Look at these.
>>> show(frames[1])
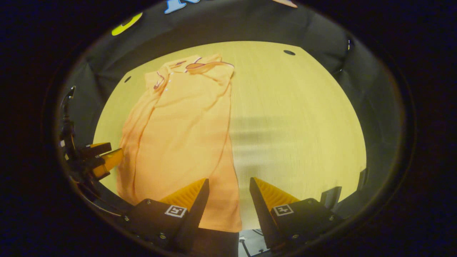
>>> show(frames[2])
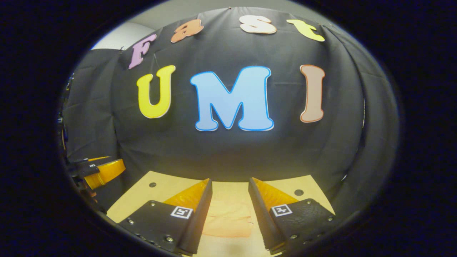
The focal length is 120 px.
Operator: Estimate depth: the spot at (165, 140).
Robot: I'd say 0.554 metres.
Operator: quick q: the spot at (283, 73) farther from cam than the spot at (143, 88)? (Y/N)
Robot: N.
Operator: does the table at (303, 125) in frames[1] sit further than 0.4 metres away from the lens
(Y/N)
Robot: N.
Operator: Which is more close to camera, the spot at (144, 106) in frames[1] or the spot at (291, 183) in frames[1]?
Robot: The spot at (291, 183) in frames[1] is the nearer one.
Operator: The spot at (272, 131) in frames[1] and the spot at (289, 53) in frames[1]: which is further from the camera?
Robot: The spot at (289, 53) in frames[1] is the more distant one.
